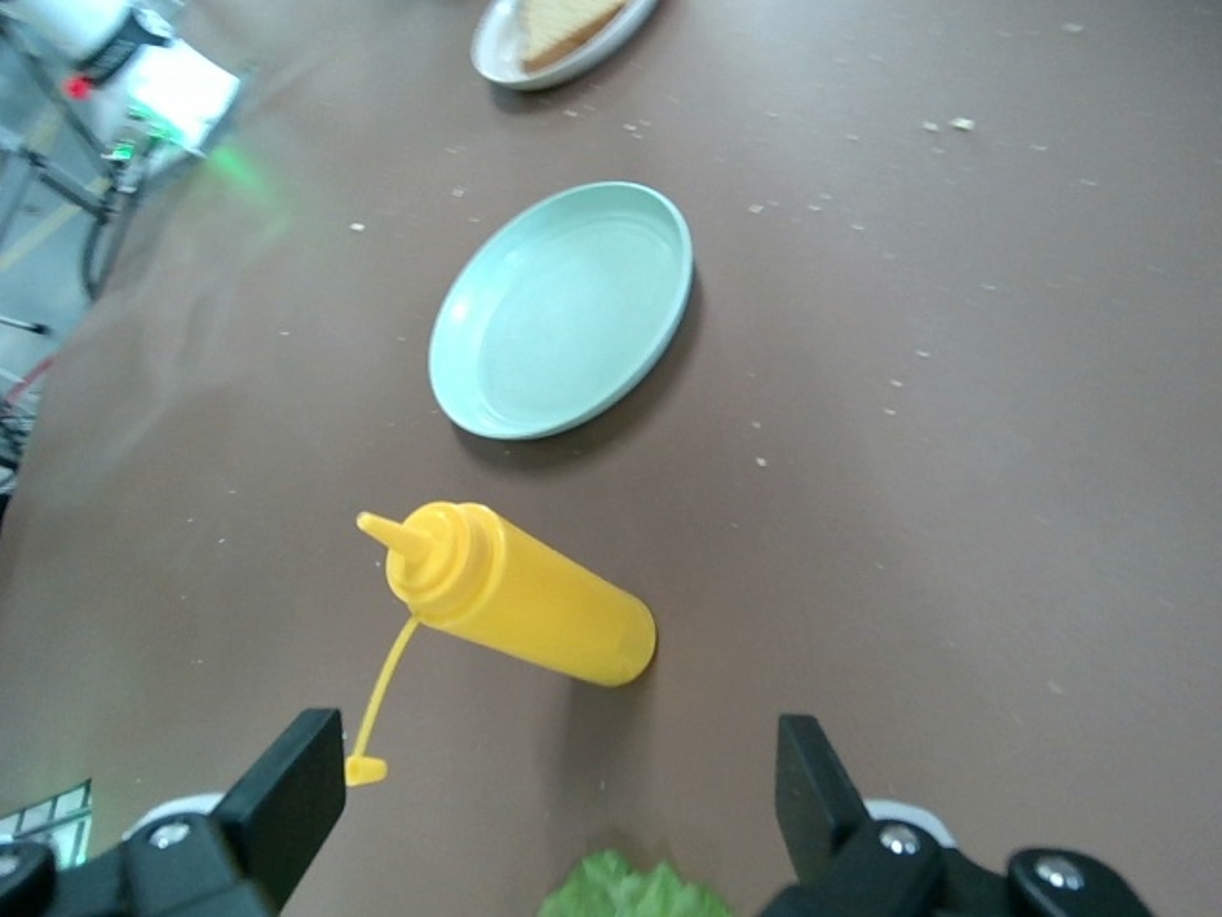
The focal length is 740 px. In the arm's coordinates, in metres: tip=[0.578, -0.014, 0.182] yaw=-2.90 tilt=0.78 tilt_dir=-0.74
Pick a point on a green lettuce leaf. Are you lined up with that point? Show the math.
Green lettuce leaf: pixel (629, 891)
Where the gripper would land if lowered vertically: (801, 790)
Offset right in the picture: about -0.075 m
Offset up in the picture: about -0.035 m
Picture right, in the arm's axes = (cos(yaw), sin(yaw)) = (cos(-2.90), sin(-2.90)) = (-0.971, -0.239)
Picture up, in the arm's axes = (-sin(yaw), cos(yaw)) = (0.239, -0.971)
Move = offset right * picture right + offset up * picture up = -0.075 * (-0.971, -0.239) + (-0.035) * (0.239, -0.971) = (0.064, 0.052) m
New position = tip + move = (0.578, -0.014) + (0.064, 0.052) = (0.642, 0.038) m
Length of the move = sqrt(0.064^2 + 0.052^2) = 0.082 m
Lined up (within 0.02 m)? 0.082 >= 0.02, so no
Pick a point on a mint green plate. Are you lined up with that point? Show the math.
Mint green plate: pixel (564, 308)
Where the gripper would land if lowered vertically: (801, 790)
Offset right in the picture: about -0.121 m
Offset up in the picture: about 0.309 m
Picture right, in the arm's axes = (cos(yaw), sin(yaw)) = (cos(-2.90), sin(-2.90)) = (-0.971, -0.239)
Picture up, in the arm's axes = (-sin(yaw), cos(yaw)) = (0.239, -0.971)
Move = offset right * picture right + offset up * picture up = -0.121 * (-0.971, -0.239) + 0.309 * (0.239, -0.971) = (0.191, -0.271) m
New position = tip + move = (0.578, -0.014) + (0.191, -0.271) = (0.769, -0.285) m
Length of the move = sqrt(0.191^2 + (-0.271)^2) = 0.332 m
Lined up (within 0.02 m)? 0.332 >= 0.02, so no
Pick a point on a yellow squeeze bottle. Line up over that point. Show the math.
Yellow squeeze bottle: pixel (527, 597)
Where the gripper would land if lowered vertically: (801, 790)
Offset right in the picture: about -0.063 m
Offset up in the picture: about 0.063 m
Picture right, in the arm's axes = (cos(yaw), sin(yaw)) = (cos(-2.90), sin(-2.90)) = (-0.971, -0.239)
Picture up, in the arm's axes = (-sin(yaw), cos(yaw)) = (0.239, -0.971)
Move = offset right * picture right + offset up * picture up = -0.063 * (-0.971, -0.239) + 0.063 * (0.239, -0.971) = (0.076, -0.046) m
New position = tip + move = (0.578, -0.014) + (0.076, -0.046) = (0.654, -0.060) m
Length of the move = sqrt(0.076^2 + (-0.046)^2) = 0.089 m
Lined up before moving (within 0.02 m)? 0.089 >= 0.02, so no
